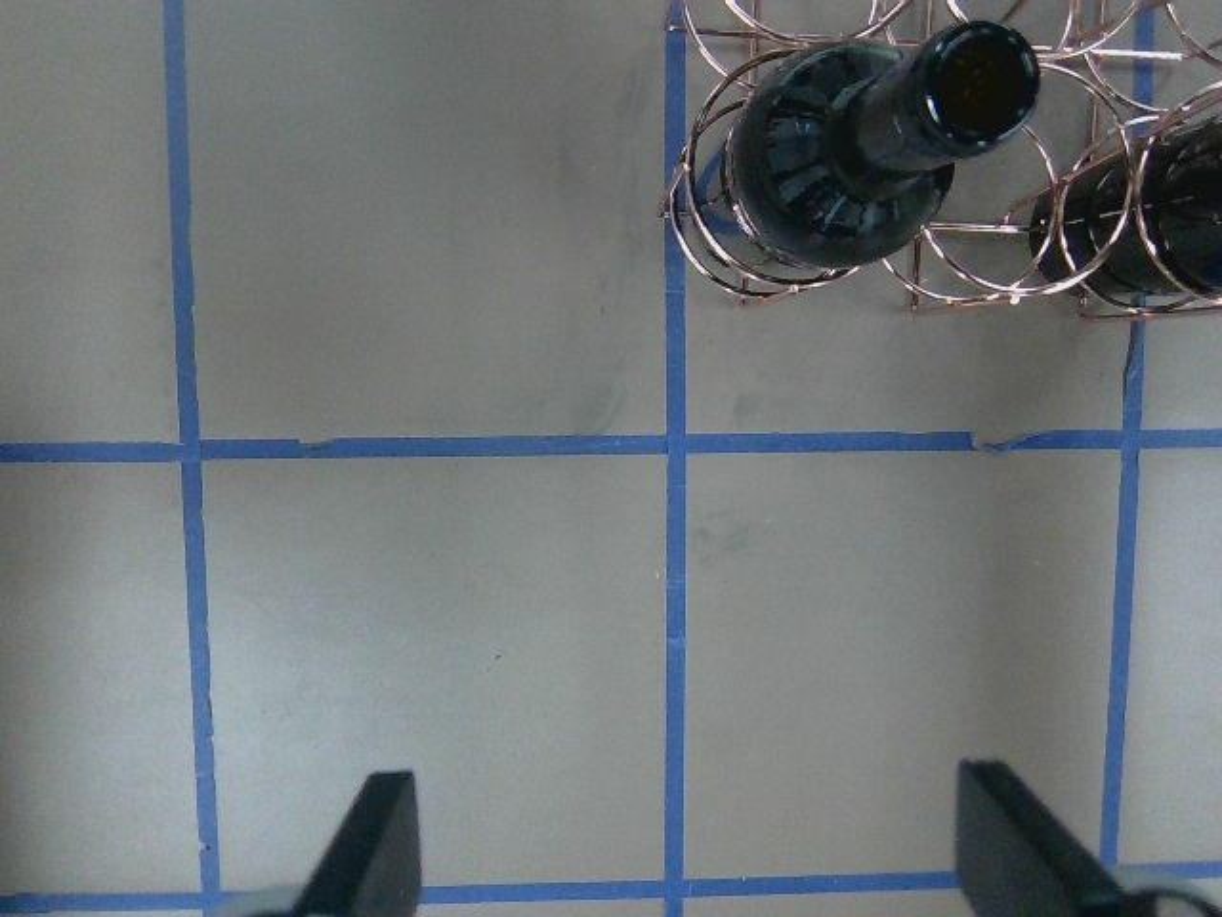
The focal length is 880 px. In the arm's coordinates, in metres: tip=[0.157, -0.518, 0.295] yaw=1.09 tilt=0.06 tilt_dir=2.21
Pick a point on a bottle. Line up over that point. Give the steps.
Bottle: at (846, 142)
Going straight down, the gripper lands at: (625, 551)
Gap right in the image ≈ 0.055 m
Gap up in the image ≈ 0.141 m
Image right, in the arm's axes = (cos(yaw), sin(yaw)) = (cos(1.09), sin(1.09)) = (0.462, 0.887)
Image up, in the arm's axes = (-sin(yaw), cos(yaw)) = (-0.887, 0.462)
Move = gap right × image right + gap up × image up = 0.055 × (0.462, 0.887) + 0.141 × (-0.887, 0.462) = (-0.100, 0.114) m
Target = tip + move = (0.157, -0.518) + (-0.100, 0.114) = (0.057, -0.404) m
Distance to move = √((-0.100)² + 0.114²) = 0.152 m
Lined up to begin with (within 0.02 m)? 0.152 ≥ 0.02, so no
